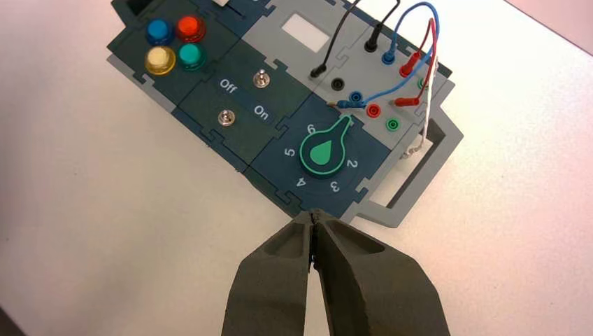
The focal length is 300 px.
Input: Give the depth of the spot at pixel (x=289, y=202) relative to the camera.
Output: About 28 cm.
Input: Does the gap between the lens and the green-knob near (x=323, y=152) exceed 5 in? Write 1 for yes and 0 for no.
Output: 1
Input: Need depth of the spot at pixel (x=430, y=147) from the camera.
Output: About 31 cm.
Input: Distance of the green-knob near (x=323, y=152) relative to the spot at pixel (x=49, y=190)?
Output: About 36 cm.
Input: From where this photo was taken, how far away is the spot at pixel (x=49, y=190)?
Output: About 38 cm.
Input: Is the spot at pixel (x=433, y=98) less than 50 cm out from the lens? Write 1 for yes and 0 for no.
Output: 1
